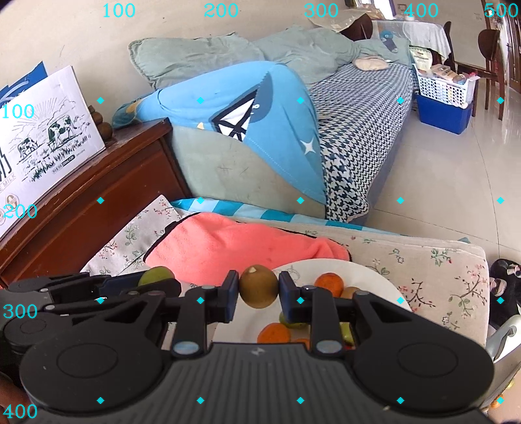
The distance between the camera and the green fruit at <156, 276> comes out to 18.8 cm.
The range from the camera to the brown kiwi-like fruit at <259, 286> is 12.9 cm.
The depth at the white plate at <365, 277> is 24.8 cm.
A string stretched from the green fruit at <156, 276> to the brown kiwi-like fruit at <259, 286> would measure 10.4 cm.
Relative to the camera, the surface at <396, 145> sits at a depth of 91.6 cm.
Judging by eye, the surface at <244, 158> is 39.2 cm from the camera.
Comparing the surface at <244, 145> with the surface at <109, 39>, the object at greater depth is the surface at <109, 39>.
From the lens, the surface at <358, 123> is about 54.7 cm away.
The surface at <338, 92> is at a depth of 81.1 cm.
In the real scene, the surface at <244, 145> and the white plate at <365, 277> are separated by 26.3 cm, point to point.
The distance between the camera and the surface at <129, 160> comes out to 42.0 cm.
